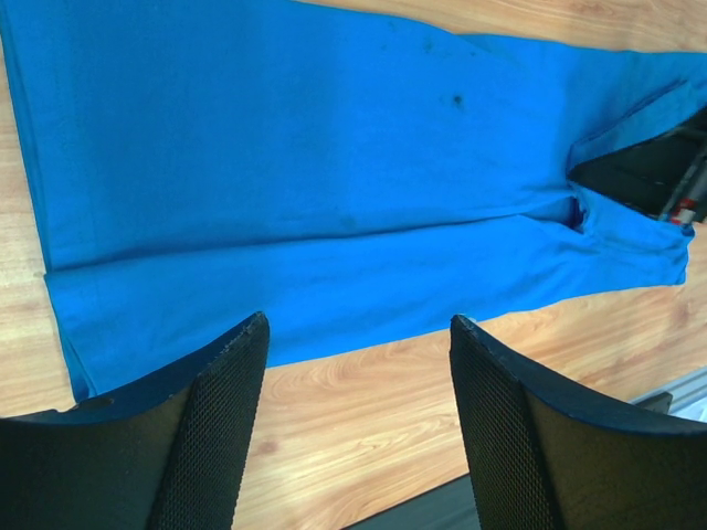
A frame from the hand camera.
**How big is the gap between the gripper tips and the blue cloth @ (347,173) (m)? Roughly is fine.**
0.15

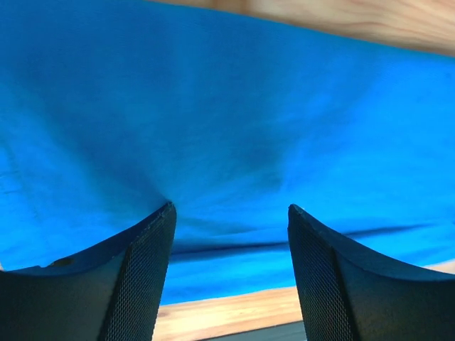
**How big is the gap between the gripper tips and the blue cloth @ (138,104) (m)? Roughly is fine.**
0.07

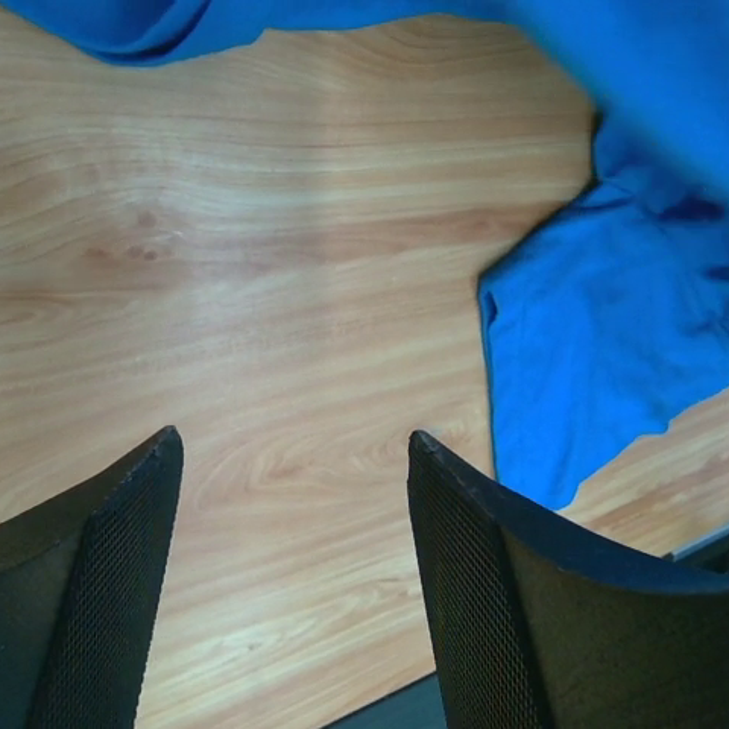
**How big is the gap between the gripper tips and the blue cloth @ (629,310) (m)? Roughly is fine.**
0.25

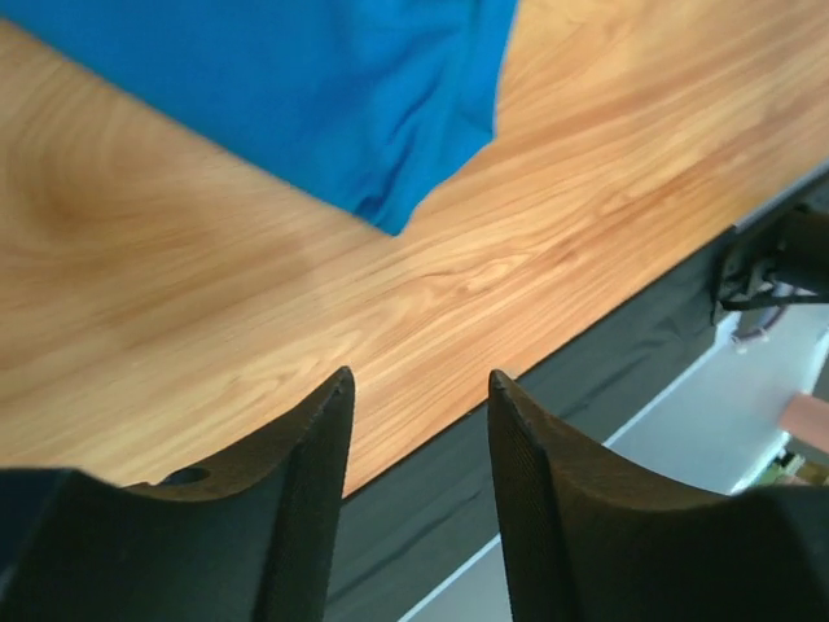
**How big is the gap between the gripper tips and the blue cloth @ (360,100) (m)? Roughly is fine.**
0.09

